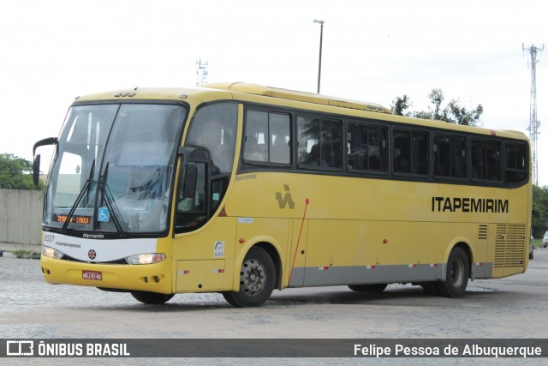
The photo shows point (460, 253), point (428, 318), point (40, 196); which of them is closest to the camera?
point (428, 318)

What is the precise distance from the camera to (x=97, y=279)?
1523cm

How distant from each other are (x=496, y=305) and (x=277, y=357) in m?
9.97

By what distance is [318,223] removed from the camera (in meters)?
18.4

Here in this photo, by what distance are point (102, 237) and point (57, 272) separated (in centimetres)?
106

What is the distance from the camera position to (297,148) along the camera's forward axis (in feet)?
58.2

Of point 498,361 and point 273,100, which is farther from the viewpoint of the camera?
point 273,100

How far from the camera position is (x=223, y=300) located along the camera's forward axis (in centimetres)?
1900

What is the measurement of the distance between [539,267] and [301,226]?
25843mm

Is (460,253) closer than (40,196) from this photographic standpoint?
Yes

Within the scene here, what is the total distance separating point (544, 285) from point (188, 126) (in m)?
15.6

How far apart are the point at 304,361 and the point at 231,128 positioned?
6663mm

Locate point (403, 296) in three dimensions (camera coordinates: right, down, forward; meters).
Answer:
(2.83, 2.47, 22.30)

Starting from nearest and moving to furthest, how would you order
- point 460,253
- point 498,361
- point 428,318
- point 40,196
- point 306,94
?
point 498,361 → point 428,318 → point 306,94 → point 460,253 → point 40,196

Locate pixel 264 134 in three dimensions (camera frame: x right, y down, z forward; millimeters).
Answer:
(-165, -819, 17125)

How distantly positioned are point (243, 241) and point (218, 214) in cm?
77

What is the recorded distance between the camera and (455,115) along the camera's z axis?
52781mm

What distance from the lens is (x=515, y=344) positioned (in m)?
12.4

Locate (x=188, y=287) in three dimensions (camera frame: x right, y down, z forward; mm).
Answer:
(-1289, 1581, 15453)

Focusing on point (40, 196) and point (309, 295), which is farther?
point (40, 196)

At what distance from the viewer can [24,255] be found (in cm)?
3353

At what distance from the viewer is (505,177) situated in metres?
23.9

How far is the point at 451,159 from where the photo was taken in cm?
2211
